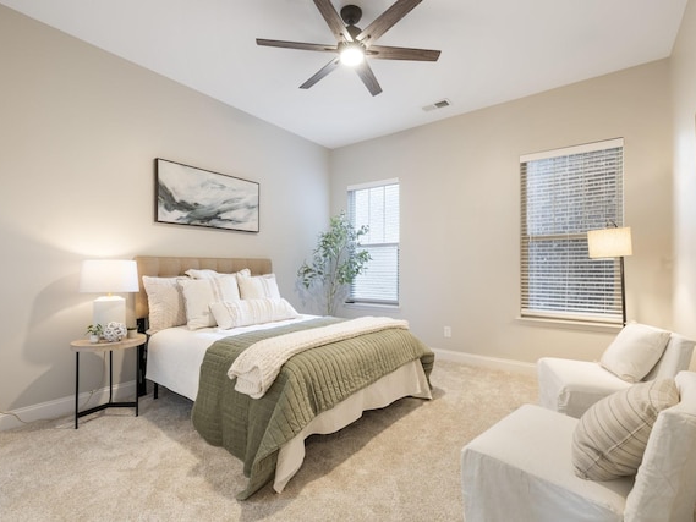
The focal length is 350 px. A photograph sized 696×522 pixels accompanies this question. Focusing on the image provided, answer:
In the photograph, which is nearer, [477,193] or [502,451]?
[502,451]

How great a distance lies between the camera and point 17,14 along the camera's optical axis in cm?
251

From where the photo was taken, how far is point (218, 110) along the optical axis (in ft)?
12.2

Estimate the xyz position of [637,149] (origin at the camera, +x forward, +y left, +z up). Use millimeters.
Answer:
(3011, -2524, 967)

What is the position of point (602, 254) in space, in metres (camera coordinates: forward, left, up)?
(2.71, -1.99, 0.05)

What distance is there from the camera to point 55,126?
2.68m

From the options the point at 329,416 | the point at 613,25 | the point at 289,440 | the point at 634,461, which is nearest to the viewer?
the point at 634,461

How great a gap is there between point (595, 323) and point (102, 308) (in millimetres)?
4092

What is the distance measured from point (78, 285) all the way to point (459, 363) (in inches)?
144

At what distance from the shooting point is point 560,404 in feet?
6.87

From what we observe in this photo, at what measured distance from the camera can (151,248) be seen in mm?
3238

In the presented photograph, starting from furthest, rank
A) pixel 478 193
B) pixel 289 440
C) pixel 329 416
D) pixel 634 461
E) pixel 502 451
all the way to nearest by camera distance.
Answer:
1. pixel 478 193
2. pixel 329 416
3. pixel 289 440
4. pixel 502 451
5. pixel 634 461

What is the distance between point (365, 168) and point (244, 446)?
375 centimetres

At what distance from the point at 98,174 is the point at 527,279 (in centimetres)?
405

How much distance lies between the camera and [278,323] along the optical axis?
3140 mm

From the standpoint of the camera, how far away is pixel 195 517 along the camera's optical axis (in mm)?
1578

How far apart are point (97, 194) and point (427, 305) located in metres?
3.45

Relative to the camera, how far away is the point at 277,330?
8.67 feet

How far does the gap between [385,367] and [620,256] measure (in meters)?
2.00

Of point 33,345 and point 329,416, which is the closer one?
point 329,416

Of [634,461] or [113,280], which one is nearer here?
[634,461]

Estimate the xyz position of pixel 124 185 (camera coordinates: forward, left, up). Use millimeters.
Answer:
(3057, 1923, 652)

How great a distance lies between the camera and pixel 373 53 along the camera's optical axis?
2.42 meters
